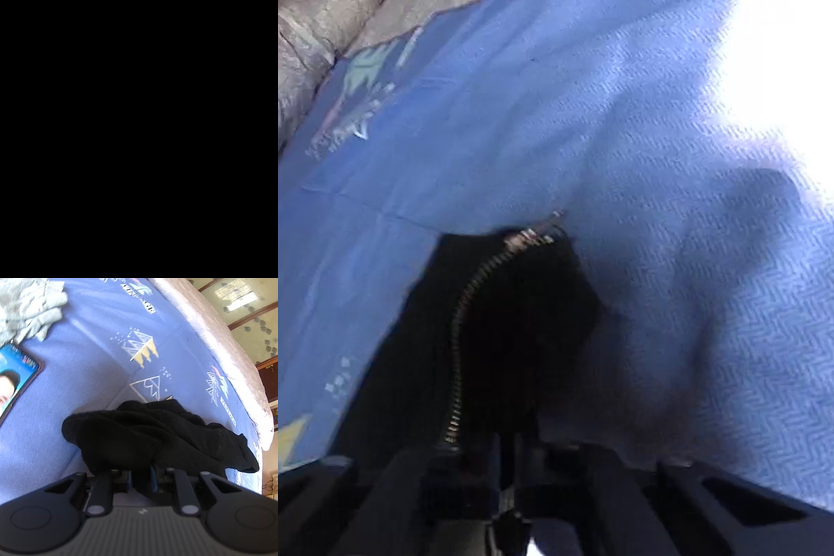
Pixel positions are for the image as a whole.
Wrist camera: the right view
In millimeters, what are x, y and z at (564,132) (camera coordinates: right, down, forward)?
(4, -63, 217)

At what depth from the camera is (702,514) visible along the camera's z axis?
0.069m

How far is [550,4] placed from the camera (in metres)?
0.269

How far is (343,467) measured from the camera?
0.081 metres

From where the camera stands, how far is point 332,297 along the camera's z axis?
12.65 inches

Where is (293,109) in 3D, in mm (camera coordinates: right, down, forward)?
(-382, -256, 671)

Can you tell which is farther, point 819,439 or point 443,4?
point 443,4

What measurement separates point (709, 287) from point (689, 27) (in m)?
0.110

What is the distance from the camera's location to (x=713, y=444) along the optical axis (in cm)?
12.2

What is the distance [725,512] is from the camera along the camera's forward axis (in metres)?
0.069

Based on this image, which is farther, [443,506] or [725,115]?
[725,115]

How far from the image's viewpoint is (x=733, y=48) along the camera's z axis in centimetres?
16.6

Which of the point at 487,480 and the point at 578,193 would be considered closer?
the point at 487,480

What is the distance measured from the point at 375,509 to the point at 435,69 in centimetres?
34.5

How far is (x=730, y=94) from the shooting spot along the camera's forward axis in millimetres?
160

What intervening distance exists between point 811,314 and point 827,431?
1.13 inches

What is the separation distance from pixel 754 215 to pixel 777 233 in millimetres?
10

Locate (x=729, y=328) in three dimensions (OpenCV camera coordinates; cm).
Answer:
(4.6, 1.3, 13.1)

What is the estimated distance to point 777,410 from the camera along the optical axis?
113mm

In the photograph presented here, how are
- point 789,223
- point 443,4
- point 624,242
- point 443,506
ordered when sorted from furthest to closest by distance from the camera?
point 443,4, point 624,242, point 789,223, point 443,506

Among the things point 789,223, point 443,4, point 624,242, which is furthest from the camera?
point 443,4

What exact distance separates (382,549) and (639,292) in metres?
0.115

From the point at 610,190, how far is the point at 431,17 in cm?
35.2
